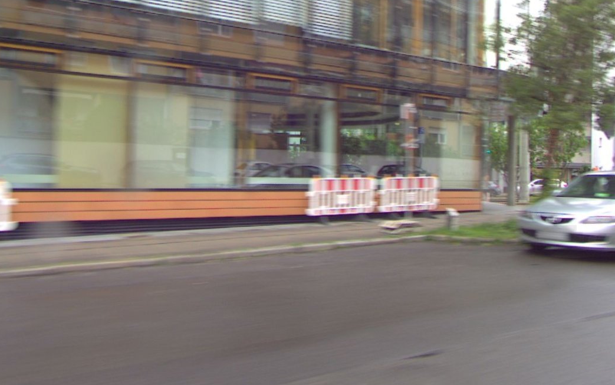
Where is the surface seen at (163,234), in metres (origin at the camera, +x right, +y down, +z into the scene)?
(-2.96, 0.84, 11.71)

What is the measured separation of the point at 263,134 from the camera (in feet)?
90.6

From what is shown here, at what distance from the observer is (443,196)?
1695cm

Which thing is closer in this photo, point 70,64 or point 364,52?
point 70,64

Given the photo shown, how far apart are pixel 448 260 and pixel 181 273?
4.63m

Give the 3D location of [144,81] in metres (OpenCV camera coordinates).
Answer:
(-3.26, -2.12, 11.21)

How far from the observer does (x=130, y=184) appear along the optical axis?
37.3ft

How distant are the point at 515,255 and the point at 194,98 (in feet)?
23.2

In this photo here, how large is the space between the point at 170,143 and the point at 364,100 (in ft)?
22.2

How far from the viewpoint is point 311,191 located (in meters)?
13.6

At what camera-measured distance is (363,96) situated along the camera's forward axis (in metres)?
15.5

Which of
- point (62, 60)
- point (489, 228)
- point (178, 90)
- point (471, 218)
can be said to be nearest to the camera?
point (62, 60)

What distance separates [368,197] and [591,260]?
208 inches

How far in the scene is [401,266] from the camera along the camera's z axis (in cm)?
996

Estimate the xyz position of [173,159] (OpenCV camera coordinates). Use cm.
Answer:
(-281, -67, 1187)

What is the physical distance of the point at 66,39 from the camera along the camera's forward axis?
32.5 ft

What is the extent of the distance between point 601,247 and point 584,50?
5519 mm

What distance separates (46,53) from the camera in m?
9.84

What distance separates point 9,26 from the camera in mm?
9318

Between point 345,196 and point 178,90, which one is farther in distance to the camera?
point 345,196

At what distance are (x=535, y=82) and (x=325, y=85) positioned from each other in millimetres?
4507

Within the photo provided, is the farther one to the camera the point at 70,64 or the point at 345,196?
the point at 345,196

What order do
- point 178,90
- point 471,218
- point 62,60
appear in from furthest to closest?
point 471,218
point 178,90
point 62,60
